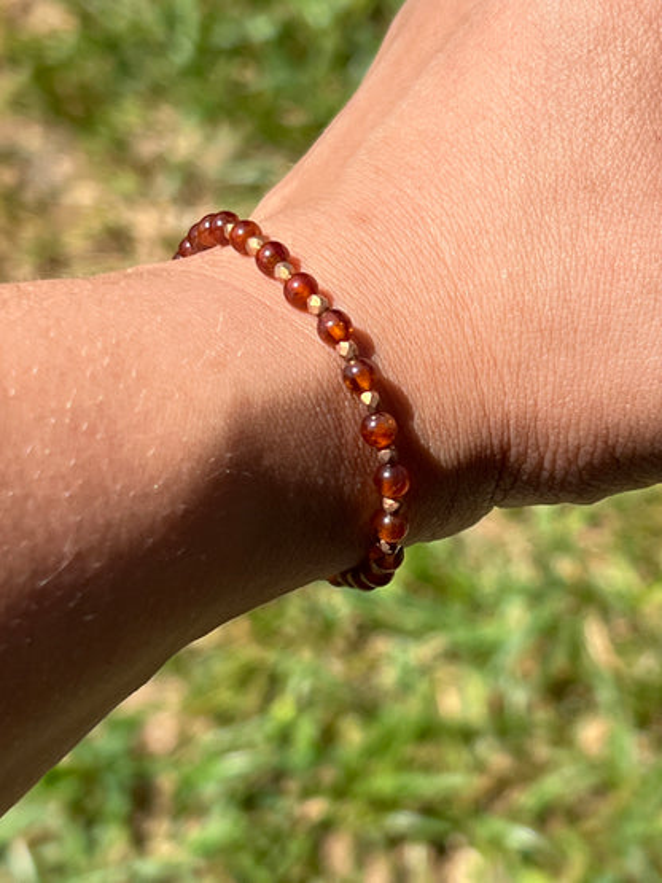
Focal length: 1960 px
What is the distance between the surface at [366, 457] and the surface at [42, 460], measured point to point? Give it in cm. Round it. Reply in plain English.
From the surface at [366, 457] to the surface at [42, 460] it is 5 centimeters.

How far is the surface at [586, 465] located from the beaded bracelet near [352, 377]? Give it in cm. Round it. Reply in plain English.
The estimated distance from the beaded bracelet near [352, 377] to the surface at [586, 465] is 4 centimeters.

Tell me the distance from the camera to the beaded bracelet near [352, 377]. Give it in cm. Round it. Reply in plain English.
The distance from the camera to the beaded bracelet near [352, 377] is 27 centimeters.

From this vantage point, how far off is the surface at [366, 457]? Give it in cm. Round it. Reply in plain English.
The distance between the lens and the surface at [366, 457] is 27 centimeters.

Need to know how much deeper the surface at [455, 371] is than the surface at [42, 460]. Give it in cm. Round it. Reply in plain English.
How much farther the surface at [455, 371] is than the surface at [42, 460] from the camera: 5 centimeters.

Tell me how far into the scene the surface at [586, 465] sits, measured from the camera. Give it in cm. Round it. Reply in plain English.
The surface at [586, 465] has a depth from the camera of 29 centimeters.

